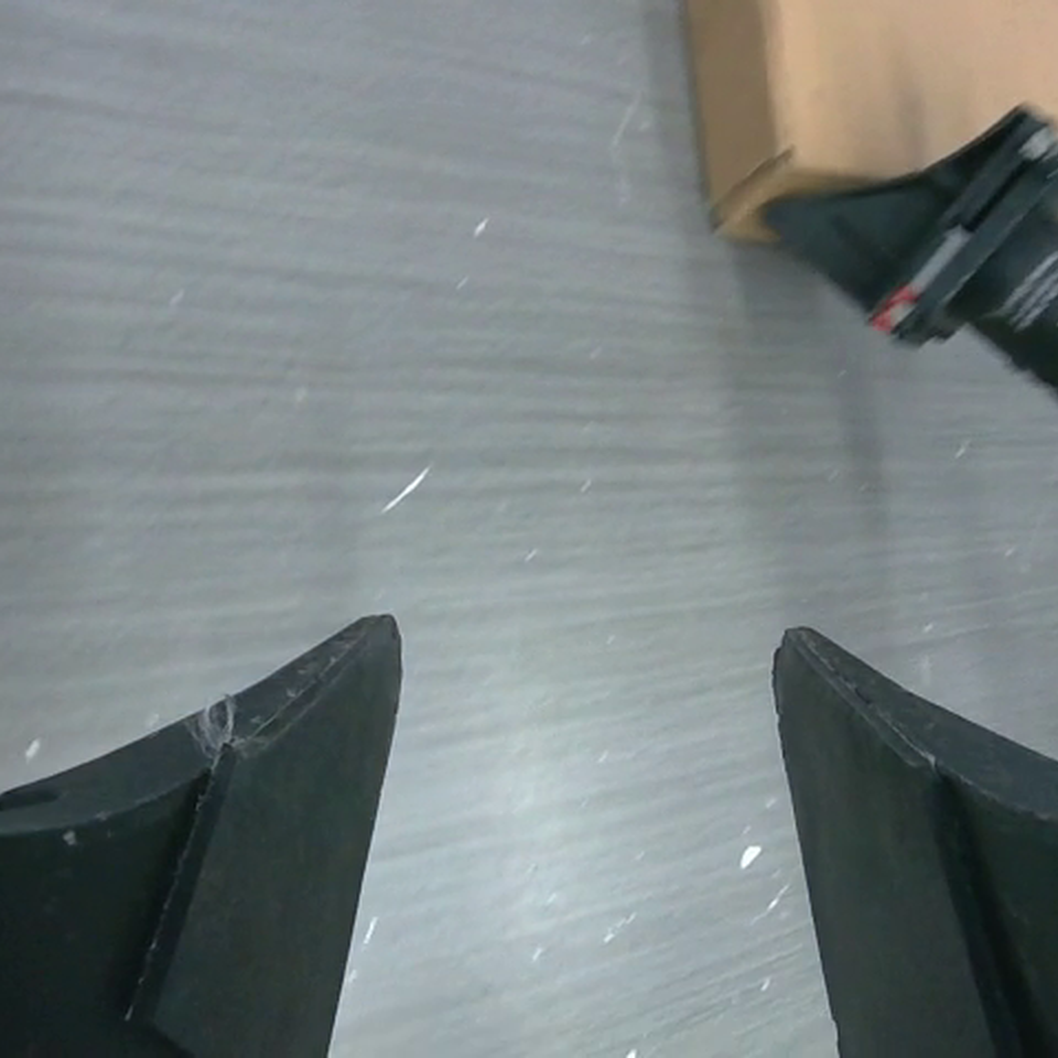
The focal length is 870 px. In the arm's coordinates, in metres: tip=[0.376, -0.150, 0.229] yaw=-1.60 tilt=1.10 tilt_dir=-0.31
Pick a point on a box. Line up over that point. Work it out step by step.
Box: pixel (878, 91)
Going straight down, the gripper lands at: (319, 645)
Offset right in the picture ≈ 0.237 m
Offset up in the picture ≈ 0.274 m
Picture right, in the arm's axes = (cos(yaw), sin(yaw)) = (cos(-1.60), sin(-1.60)) = (-0.029, -1.000)
Picture up, in the arm's axes = (-sin(yaw), cos(yaw)) = (1.000, -0.029)
Move = offset right × picture right + offset up × picture up = 0.237 × (-0.029, -1.000) + 0.274 × (1.000, -0.029) = (0.267, -0.245) m
Goal = tip + move = (0.376, -0.150) + (0.267, -0.245) = (0.643, -0.395) m
Length of the move = √(0.267² + (-0.245)²) = 0.362 m
Lined up before moving (within 0.02 m)? 0.362 ≥ 0.02, so no
